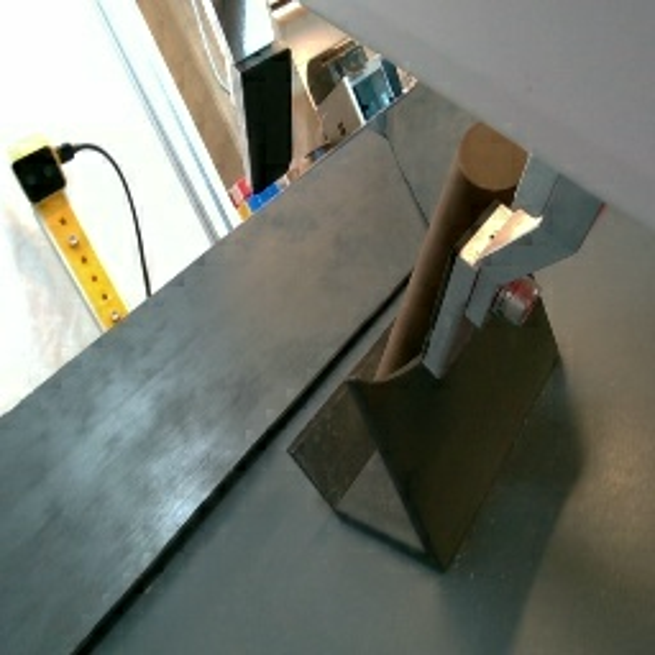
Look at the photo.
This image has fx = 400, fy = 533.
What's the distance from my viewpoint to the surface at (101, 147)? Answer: 524 mm
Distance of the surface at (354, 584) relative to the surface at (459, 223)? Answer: 133 mm
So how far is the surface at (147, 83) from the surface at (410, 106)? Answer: 366 mm
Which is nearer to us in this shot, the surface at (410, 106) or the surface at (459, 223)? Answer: the surface at (459, 223)
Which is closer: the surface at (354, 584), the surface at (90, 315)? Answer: the surface at (354, 584)
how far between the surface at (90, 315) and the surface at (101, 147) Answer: 168 mm
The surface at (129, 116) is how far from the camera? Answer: 538 mm
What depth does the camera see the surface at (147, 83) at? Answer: 534 mm
